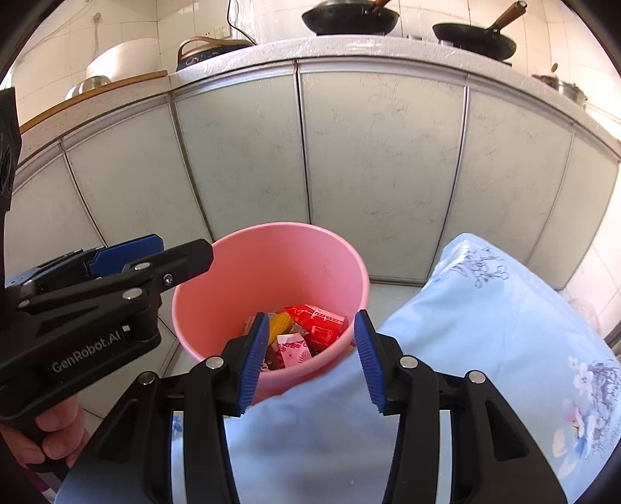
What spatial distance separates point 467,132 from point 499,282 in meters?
0.42

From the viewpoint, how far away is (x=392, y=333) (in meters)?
0.20

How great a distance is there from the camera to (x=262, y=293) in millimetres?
390

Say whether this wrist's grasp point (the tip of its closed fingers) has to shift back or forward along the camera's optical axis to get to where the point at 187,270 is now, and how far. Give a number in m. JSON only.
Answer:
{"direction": "back", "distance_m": 0.024}

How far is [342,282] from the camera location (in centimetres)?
31.7

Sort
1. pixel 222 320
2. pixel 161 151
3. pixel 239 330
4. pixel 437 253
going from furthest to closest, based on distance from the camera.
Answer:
pixel 437 253, pixel 161 151, pixel 239 330, pixel 222 320

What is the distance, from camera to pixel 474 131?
1.372 feet

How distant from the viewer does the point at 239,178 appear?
65.4cm

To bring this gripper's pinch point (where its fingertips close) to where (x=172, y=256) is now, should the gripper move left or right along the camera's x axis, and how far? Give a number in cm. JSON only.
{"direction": "left", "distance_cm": 6.8}

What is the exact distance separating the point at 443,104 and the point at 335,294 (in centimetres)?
48.5

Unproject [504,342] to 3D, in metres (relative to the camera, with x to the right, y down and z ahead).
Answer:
(0.200, 0.090, 0.175)

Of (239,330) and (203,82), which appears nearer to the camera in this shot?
(239,330)

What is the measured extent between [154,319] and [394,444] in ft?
0.60

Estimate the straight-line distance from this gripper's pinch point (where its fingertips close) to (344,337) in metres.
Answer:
0.08

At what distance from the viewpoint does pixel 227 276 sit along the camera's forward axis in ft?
1.09

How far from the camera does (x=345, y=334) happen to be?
0.20 metres

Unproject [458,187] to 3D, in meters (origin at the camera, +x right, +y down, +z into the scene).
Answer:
(0.391, -0.182, 0.528)

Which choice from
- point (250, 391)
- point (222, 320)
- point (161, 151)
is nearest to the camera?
point (250, 391)

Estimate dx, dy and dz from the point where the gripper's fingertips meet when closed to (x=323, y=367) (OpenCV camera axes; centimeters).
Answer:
(0.9, 6.0, 6.0)

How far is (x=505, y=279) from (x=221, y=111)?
2.291 feet

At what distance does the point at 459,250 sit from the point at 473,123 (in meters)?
0.39

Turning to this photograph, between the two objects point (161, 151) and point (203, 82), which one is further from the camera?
point (161, 151)

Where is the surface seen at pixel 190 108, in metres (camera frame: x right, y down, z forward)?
(-0.341, -0.418, 0.517)

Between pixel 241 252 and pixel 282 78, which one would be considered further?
pixel 282 78

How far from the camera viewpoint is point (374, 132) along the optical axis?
49.7 cm

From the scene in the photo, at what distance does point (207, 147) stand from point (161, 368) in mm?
691

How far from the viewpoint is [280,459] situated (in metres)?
0.13
